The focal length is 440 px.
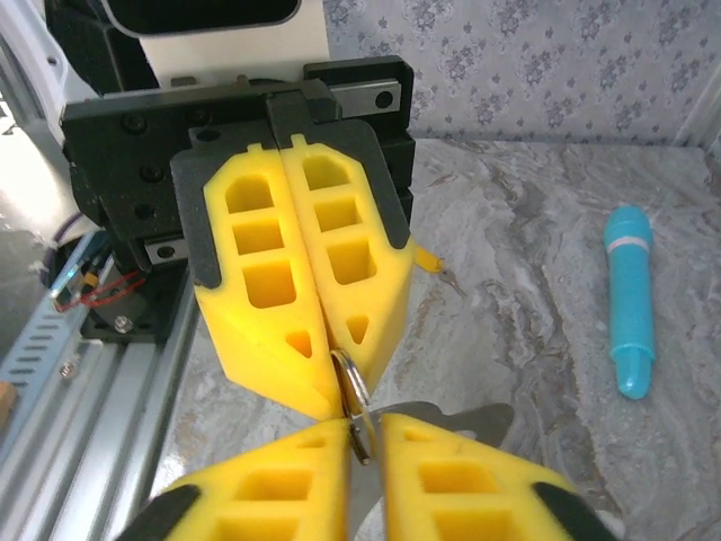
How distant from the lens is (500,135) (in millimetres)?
709

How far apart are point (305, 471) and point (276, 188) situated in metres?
0.064

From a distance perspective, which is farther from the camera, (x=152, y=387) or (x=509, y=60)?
(x=509, y=60)

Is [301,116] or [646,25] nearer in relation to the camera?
[301,116]

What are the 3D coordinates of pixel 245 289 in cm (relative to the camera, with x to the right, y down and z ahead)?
(-2.5, 0.4, 9.4)

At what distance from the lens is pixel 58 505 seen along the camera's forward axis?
270 millimetres

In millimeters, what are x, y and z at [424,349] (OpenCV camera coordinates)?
(53, 67, 373)

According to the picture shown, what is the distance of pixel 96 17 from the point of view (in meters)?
0.201

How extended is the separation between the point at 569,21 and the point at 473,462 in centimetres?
69.6

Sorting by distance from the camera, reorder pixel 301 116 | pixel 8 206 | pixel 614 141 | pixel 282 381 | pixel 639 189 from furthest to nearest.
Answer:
pixel 614 141
pixel 639 189
pixel 8 206
pixel 301 116
pixel 282 381

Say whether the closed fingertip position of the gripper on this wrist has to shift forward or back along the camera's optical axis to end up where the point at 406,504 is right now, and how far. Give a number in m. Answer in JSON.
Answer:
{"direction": "back", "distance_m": 0.034}

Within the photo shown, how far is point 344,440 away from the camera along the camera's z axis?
80 mm

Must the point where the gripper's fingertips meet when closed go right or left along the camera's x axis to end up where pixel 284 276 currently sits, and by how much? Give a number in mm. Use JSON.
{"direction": "left", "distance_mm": 19}

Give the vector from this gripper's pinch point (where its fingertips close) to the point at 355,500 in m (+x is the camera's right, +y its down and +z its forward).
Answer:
(-0.005, 0.111, 0.186)

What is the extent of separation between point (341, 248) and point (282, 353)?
2.8 centimetres

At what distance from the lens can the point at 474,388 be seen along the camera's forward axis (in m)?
0.348

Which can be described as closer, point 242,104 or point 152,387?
point 242,104

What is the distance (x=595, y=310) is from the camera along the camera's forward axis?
1.372 feet

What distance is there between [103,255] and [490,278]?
0.384 metres

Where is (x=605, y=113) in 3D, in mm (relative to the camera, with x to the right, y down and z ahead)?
(387, -250, 692)

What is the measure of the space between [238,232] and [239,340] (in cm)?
2.5

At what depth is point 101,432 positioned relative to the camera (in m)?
0.304

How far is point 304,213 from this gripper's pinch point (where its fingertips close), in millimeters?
52

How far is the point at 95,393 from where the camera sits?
1.063ft

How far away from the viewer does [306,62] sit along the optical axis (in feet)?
0.457

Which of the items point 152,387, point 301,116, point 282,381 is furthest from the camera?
point 152,387

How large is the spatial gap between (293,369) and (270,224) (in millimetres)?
34
